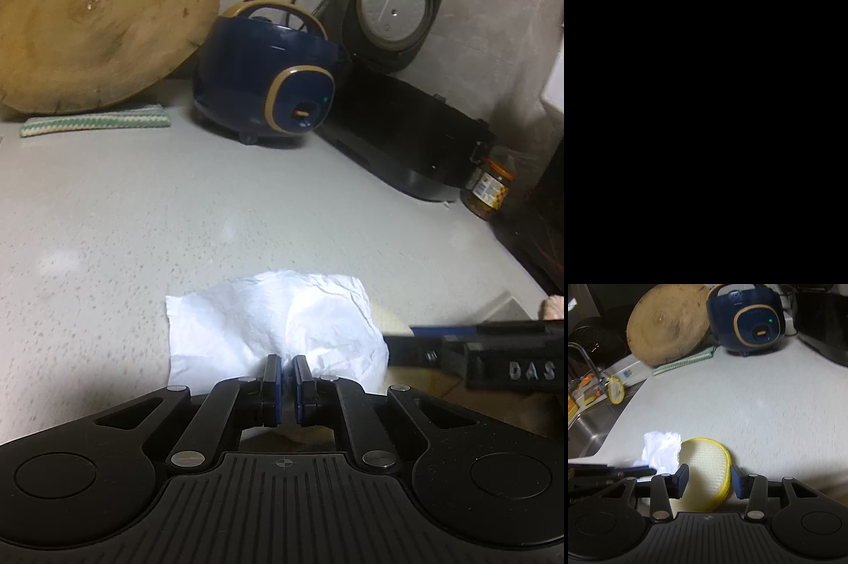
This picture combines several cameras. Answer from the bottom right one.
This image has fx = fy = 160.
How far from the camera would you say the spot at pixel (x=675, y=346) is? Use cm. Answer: 52.5 cm
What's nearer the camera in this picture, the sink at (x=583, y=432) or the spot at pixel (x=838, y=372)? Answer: The spot at pixel (x=838, y=372)
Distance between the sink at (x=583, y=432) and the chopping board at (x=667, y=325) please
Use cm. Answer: 81.3 cm
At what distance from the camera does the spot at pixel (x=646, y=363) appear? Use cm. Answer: 59.6 cm
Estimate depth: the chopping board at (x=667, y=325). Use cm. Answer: 49.1 cm
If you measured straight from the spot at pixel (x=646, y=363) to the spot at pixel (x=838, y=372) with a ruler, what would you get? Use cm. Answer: 64.7 cm
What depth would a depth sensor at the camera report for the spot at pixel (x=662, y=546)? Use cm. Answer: 3.8 cm
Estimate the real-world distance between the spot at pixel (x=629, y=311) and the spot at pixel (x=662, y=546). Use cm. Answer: 82.2 cm
